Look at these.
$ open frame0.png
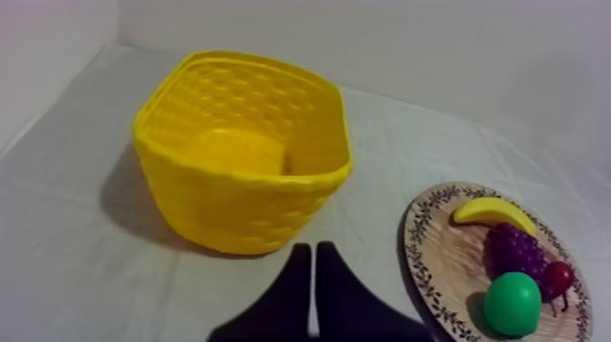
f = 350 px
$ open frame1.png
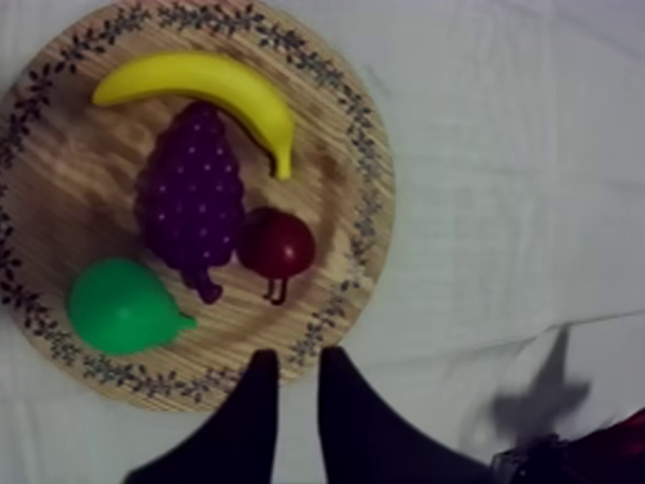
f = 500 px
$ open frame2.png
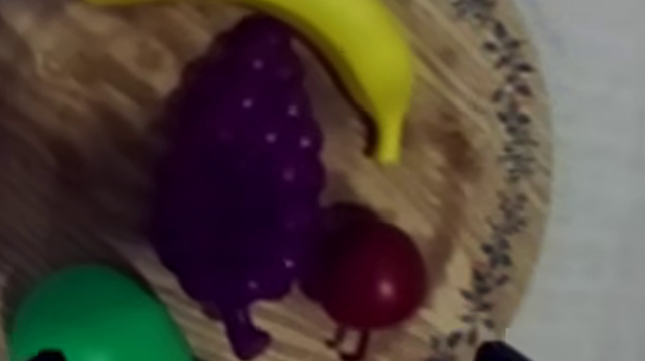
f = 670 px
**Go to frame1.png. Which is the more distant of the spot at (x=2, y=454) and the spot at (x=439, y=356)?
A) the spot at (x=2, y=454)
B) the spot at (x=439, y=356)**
B) the spot at (x=439, y=356)

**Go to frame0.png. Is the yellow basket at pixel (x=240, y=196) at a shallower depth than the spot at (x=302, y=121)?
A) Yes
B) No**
A) Yes

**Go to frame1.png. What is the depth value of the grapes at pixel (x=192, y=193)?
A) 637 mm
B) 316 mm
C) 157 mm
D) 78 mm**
B) 316 mm

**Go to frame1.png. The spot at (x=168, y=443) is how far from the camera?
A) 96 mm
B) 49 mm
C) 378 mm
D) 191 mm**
C) 378 mm

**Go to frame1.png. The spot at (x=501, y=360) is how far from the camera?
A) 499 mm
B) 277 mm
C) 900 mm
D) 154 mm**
A) 499 mm

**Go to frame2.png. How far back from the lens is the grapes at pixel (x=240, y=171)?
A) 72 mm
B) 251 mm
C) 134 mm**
B) 251 mm

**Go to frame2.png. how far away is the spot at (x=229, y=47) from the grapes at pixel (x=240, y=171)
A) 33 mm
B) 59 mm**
B) 59 mm

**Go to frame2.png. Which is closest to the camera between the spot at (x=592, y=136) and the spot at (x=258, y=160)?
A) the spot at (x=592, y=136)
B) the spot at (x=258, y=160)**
B) the spot at (x=258, y=160)

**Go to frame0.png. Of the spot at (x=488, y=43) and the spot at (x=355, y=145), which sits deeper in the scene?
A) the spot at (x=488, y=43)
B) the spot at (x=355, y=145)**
A) the spot at (x=488, y=43)

